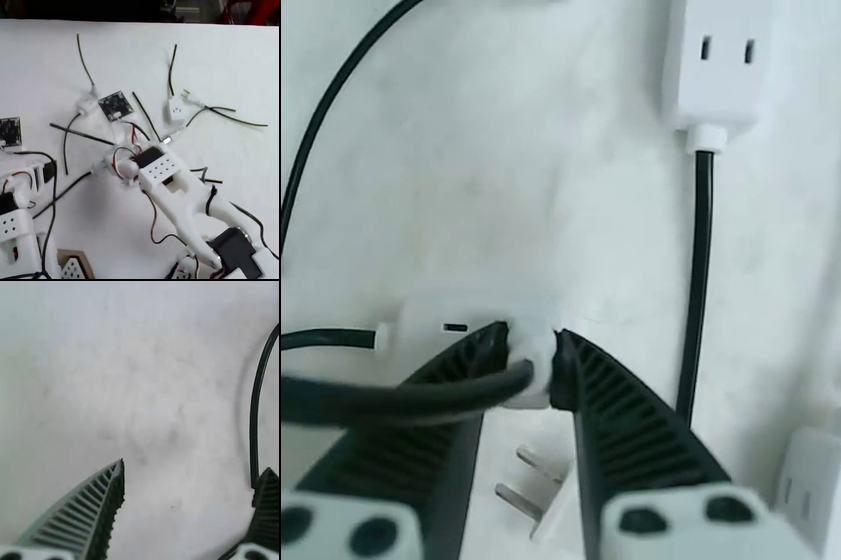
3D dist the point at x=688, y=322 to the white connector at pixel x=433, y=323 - 0.075 m
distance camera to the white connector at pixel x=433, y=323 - 0.143 m
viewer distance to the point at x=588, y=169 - 0.163 m
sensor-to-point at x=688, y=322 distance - 0.160 m
